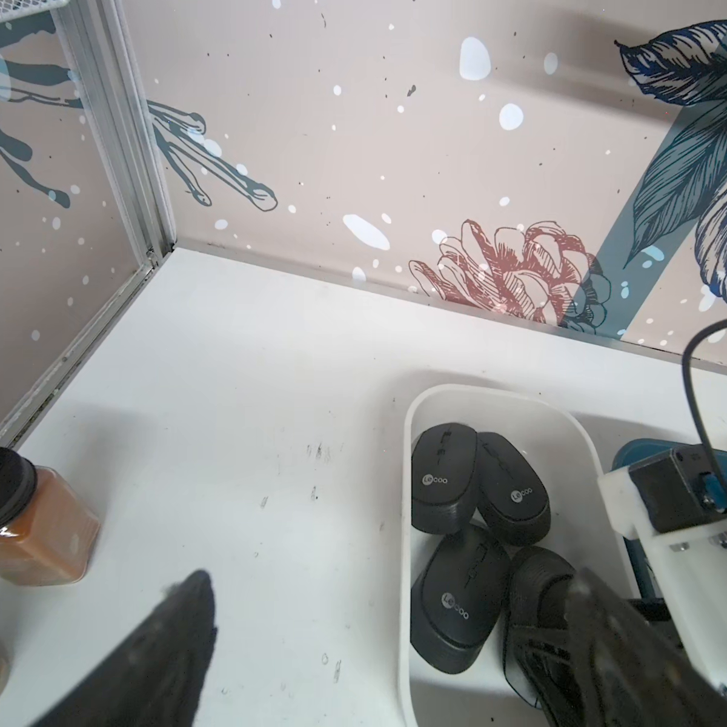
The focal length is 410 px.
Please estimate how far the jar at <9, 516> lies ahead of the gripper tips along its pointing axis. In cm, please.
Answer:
9.5cm
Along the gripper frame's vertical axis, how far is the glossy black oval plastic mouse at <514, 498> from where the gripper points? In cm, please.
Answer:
16.3cm down
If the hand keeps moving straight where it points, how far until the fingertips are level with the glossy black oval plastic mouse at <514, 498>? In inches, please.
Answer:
7.4in
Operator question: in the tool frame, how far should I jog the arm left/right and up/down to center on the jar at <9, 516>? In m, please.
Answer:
0.201m to the left, 0.081m down
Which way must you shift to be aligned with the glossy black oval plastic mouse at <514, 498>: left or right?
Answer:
right
